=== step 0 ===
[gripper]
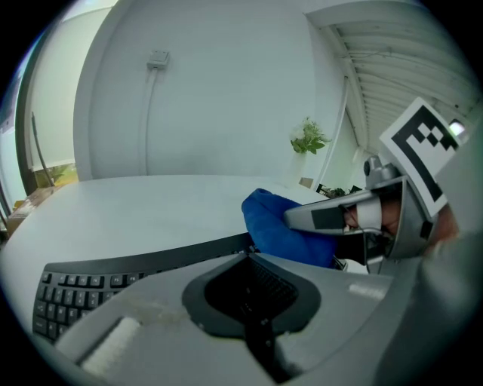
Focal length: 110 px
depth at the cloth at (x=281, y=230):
12.5 centimetres
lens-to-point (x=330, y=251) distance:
10.2 centimetres
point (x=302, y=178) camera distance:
120.3 centimetres
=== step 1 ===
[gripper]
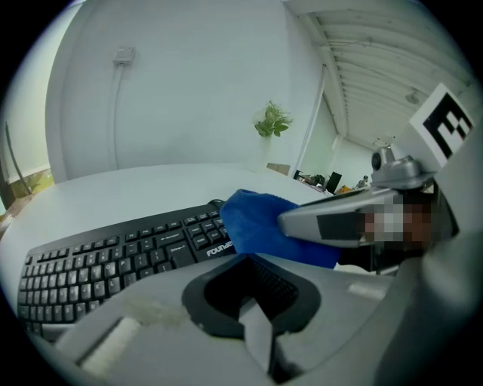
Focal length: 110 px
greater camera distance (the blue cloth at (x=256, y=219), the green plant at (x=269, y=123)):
the green plant
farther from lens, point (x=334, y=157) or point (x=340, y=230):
point (x=334, y=157)
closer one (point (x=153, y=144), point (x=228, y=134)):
point (x=153, y=144)
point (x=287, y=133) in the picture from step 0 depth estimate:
78.5 centimetres
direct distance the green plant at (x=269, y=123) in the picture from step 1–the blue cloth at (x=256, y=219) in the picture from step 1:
41.9 centimetres
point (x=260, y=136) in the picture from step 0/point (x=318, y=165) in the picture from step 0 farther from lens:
point (x=318, y=165) in the picture from step 0
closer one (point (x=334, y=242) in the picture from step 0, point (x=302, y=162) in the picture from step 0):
point (x=334, y=242) in the picture from step 0
